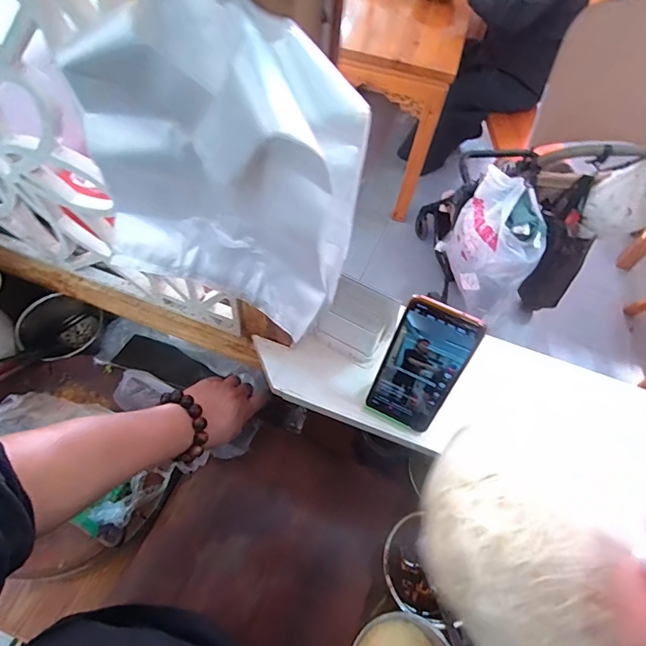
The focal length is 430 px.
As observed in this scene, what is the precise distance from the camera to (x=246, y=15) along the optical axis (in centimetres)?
22.7

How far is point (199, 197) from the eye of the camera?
0.348 meters

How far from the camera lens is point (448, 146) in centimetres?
216.2

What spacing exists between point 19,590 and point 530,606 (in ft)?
2.106

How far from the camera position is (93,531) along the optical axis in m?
0.534

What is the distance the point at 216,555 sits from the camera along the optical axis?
22.97 inches

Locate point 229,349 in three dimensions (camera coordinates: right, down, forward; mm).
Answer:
(-135, 39, 625)

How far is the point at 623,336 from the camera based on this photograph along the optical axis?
69.27 inches

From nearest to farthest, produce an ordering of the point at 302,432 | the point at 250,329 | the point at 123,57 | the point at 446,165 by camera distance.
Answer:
the point at 123,57 → the point at 250,329 → the point at 302,432 → the point at 446,165

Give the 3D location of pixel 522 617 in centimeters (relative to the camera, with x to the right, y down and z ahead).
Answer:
(11.6, 17.1, 25.0)

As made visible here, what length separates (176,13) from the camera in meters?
0.247

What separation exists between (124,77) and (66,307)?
1.960 feet

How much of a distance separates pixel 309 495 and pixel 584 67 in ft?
3.710

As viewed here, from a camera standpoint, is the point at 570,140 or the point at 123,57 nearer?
the point at 123,57

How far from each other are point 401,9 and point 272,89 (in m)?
2.184

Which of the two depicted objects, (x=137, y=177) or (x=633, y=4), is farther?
(x=633, y=4)

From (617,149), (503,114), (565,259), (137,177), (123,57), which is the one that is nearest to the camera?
(123,57)

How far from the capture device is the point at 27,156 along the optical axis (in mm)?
473

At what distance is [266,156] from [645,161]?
4.128 ft

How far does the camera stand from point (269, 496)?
2.095ft

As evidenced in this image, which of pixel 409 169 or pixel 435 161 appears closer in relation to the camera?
pixel 409 169

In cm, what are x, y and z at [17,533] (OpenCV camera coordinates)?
(-22.4, 15.4, 31.5)

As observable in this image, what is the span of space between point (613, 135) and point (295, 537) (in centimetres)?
121.8
